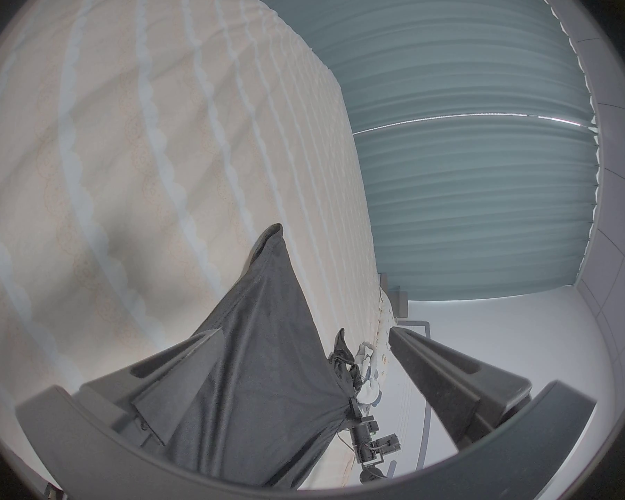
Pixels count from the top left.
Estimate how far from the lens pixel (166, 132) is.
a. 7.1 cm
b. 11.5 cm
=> b
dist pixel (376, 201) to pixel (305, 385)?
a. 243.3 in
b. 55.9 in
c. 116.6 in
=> b
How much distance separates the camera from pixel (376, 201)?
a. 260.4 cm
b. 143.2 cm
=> b
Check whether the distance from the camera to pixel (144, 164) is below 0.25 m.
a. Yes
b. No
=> a
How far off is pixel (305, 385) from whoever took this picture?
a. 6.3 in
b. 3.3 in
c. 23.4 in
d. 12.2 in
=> d
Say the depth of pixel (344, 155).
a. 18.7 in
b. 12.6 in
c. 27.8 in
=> c
